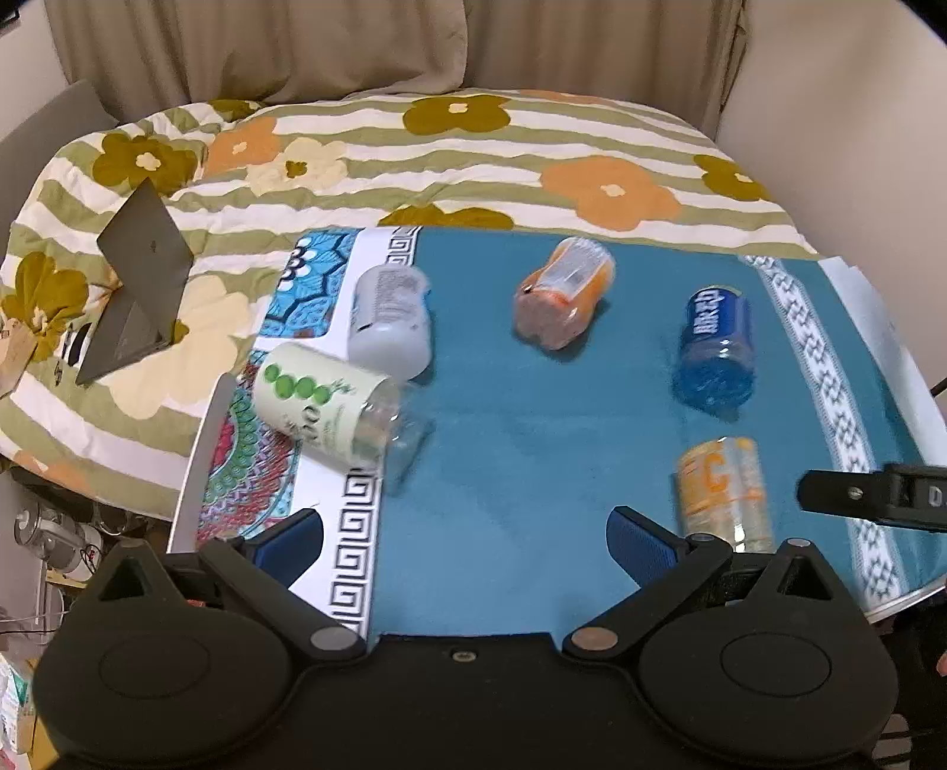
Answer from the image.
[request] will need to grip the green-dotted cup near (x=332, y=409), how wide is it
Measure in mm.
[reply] 57 mm
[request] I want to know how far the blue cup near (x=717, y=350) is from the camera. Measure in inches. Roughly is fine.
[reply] 11 in
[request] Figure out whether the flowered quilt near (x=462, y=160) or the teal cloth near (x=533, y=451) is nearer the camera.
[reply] the teal cloth
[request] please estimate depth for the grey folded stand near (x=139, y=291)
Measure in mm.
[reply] 538 mm
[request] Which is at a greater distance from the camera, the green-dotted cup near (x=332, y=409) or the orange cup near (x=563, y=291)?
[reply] the orange cup
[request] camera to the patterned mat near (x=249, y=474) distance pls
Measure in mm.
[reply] 288 mm
